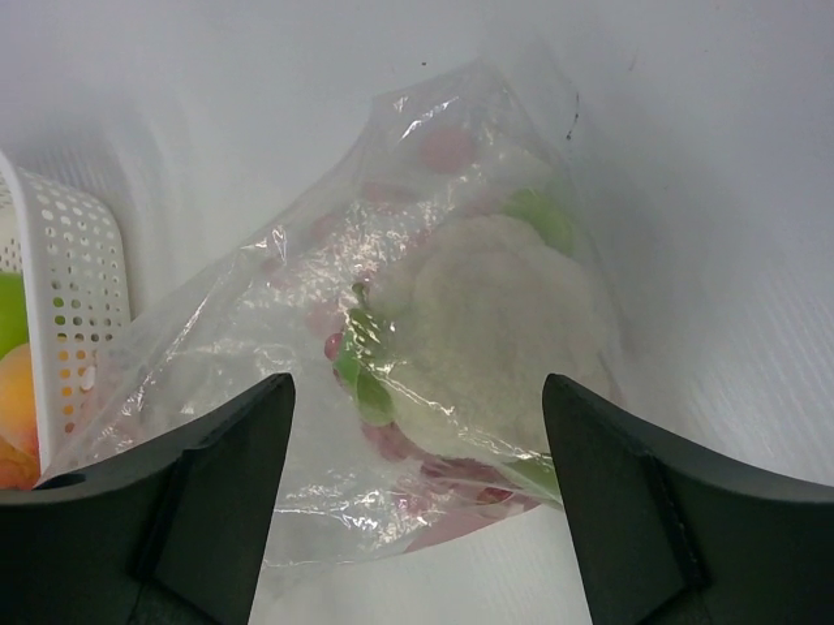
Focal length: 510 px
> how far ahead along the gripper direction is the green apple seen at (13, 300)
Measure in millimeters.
Approximately 162 mm
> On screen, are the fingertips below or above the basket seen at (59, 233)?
Below
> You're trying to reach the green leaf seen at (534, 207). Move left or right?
Right
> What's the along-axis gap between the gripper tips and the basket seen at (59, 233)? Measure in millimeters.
Approximately 174 mm
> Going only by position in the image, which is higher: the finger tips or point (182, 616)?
The finger tips
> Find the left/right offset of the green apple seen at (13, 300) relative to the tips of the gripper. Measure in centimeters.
Left by 29.0 cm
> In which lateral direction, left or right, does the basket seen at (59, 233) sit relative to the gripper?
Left
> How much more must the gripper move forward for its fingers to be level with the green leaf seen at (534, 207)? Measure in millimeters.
Approximately 130 mm
